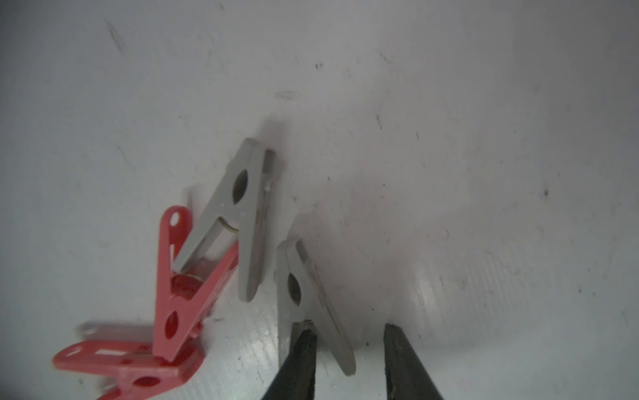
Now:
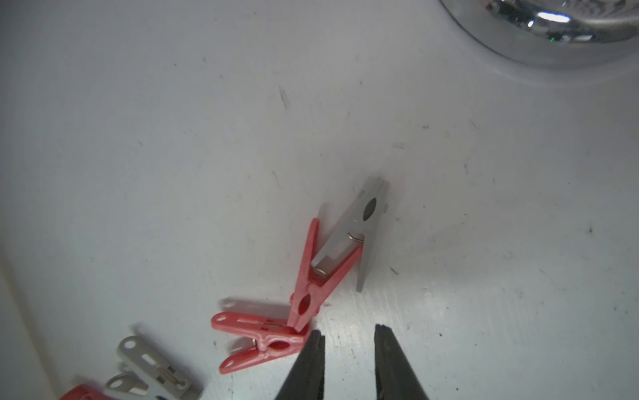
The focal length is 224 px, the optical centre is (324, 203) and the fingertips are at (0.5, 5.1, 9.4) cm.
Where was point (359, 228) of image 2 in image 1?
[229, 215]
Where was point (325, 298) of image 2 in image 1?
[199, 313]
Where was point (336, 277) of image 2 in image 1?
[208, 284]
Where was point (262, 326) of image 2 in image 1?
[126, 358]
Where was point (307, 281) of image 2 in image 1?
[170, 293]
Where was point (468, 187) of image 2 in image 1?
[384, 145]
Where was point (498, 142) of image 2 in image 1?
[418, 79]
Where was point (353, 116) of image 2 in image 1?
[214, 57]
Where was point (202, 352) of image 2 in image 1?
[70, 393]
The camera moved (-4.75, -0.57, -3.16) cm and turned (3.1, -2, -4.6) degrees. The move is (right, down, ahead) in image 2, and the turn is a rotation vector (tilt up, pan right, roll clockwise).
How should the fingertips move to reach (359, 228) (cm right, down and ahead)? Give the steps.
Same point in image 1: (229, 215)
Lens distortion: small
With the camera's turn undone = (229, 215) rotated by (-3.1, 2, 4.6) degrees = (237, 220)
Disparity in x = 237 - 359 = -122 px
Pixels from centre = 237 - 324 = -87 px
Depth = (focal length * move right - pixels from centre * move ahead) / disparity = (224 * (-4.75) - (-87) * (-3.16)) / (-122) = (-1064 - 274.92) / (-122) = -1338.92 / (-122) = 11.0 cm
Right of the camera = (x - centre x) * depth / focal length = (359 - 324) * 11.0 / 224 = 1.7 cm
Down from the camera = (y - centre y) * depth / focal length = (228 - 203) * 11.0 / 224 = 1.2 cm
Offset = (right, down, depth) - fingertips = (1.7, 1.2, 11.0) - (0.5, 5.1, 9.4) = (1.2, -3.9, 1.6) cm
Between the fingers? no
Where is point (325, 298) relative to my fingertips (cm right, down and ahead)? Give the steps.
Same point in image 1: (199, 313)
Lens distortion: small
With the camera's turn undone = (199, 313) rotated by (-3.1, 2, 4.6) degrees = (197, 316)
Disparity in x = 197 - 325 = -128 px
Pixels from centre = 197 - 324 = -127 px
Depth = (focal length * move right - pixels from centre * move ahead) / disparity = (224 * (-4.75) - (-127) * (-3.16)) / (-128) = (-1064 - 401.32) / (-128) = -1465.32 / (-128) = 11.4 cm
Right of the camera: about 0.0 cm
Down from the camera: about 4.5 cm
Offset = (right, down, depth) - fingertips = (0.0, 4.5, 11.4) - (0.5, 5.1, 9.4) = (-0.5, -0.6, 2.0) cm
Between the fingers? no
